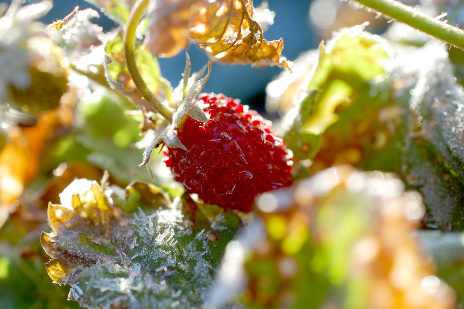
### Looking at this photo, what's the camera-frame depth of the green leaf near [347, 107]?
3.0 inches

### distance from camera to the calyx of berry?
2.3 inches

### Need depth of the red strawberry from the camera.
2.3 inches

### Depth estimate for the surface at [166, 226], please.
2.4 inches

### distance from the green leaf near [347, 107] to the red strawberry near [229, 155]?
1.0 inches

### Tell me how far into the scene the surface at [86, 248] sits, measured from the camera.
2.3 inches

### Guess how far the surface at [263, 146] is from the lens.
2.4 inches

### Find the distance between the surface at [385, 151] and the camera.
2.9 inches

